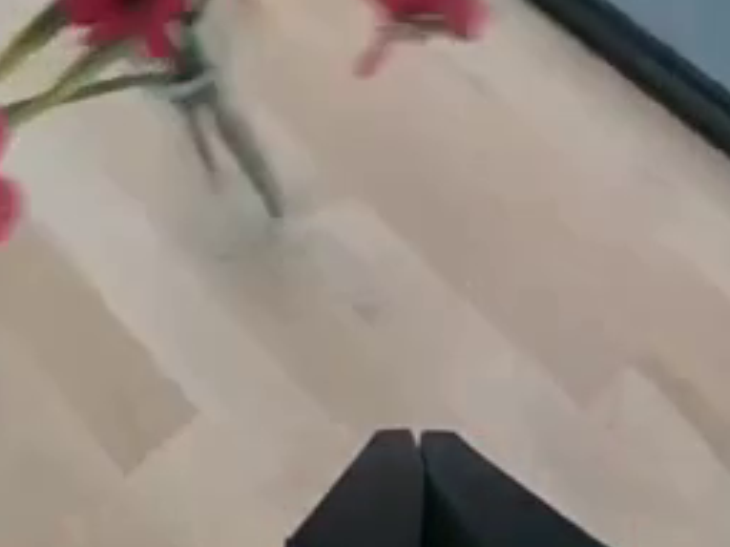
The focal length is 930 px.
- deeper of point (224, 73) and point (562, 436): Point (224, 73).
- point (330, 519) distance from viewpoint: 78 millimeters.
- point (559, 178) depth: 501 millimeters.
